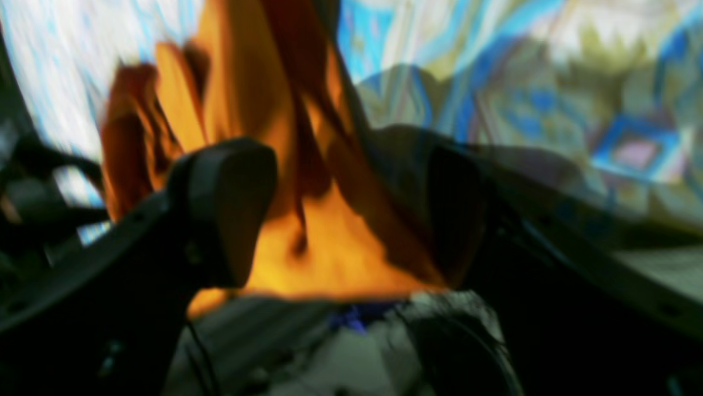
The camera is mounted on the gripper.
[request] What's the distance to pixel [547, 262] from the camera position?
a. 121 millimetres
b. 36 millimetres
c. 20 millimetres
d. 66 millimetres
[reply] d
[request] Need depth of pixel [162, 154] from the camera.
a. 418 millimetres
b. 223 millimetres
[reply] b
[request] How far is pixel [511, 229] from me, looking through this camera?
a. 273 millimetres
b. 523 millimetres
c. 75 millimetres
d. 143 millimetres
[reply] c
[request] Looking at this photo, is pixel [619, 203] or pixel [427, 55] farther from where the picture was taken?
a. pixel [427, 55]
b. pixel [619, 203]
[reply] a
[request] What's the camera's distance to pixel [356, 113]?
a. 486 millimetres
b. 199 millimetres
c. 311 millimetres
d. 128 millimetres
[reply] d
